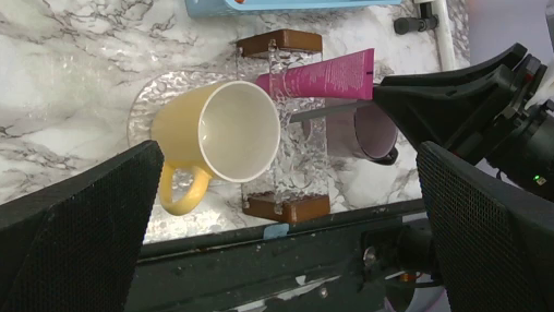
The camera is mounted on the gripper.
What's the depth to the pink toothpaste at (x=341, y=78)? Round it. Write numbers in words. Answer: Thirty-nine centimetres
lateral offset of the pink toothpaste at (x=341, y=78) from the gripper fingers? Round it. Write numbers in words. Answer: Four centimetres right
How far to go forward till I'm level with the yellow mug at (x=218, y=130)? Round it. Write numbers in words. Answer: Sixteen centimetres
